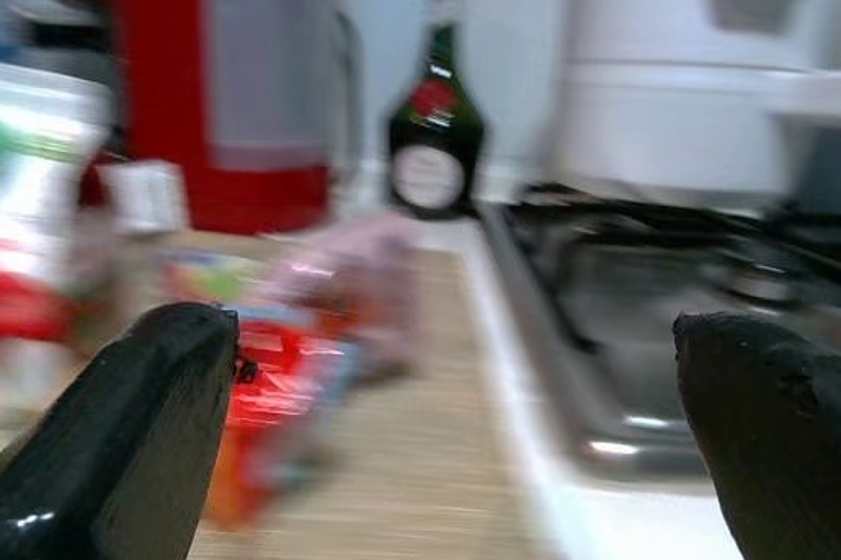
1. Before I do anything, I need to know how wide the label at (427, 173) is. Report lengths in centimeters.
The real width of the label at (427, 173) is roughly 6.2 cm.
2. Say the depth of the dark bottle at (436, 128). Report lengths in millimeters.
From the lens, the dark bottle at (436, 128) is about 573 mm away.
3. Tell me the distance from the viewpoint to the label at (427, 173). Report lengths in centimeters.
Seen from the camera, the label at (427, 173) lies at a depth of 58.2 cm.
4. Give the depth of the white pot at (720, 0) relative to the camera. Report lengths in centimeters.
The range from the camera to the white pot at (720, 0) is 42.4 cm.
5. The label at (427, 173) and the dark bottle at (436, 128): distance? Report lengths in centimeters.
The real-world distance between the label at (427, 173) and the dark bottle at (436, 128) is approximately 4.0 cm.
